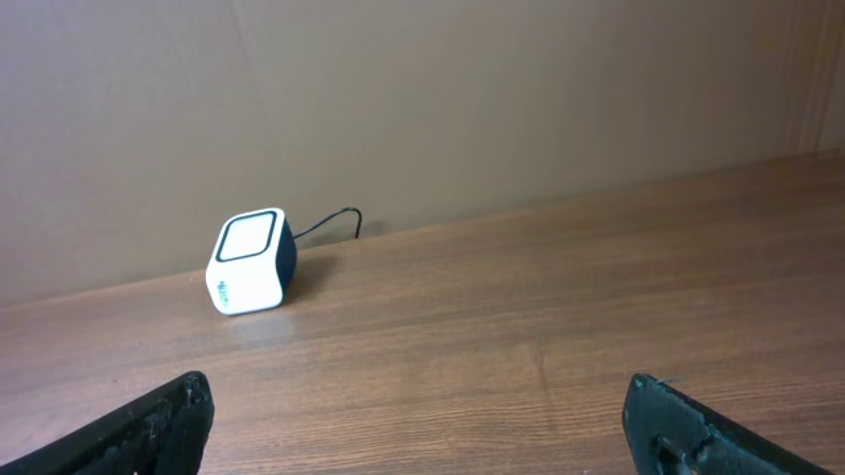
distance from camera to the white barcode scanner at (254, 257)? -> That's 506 mm.
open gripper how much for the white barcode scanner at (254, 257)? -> I'd say 110 mm.
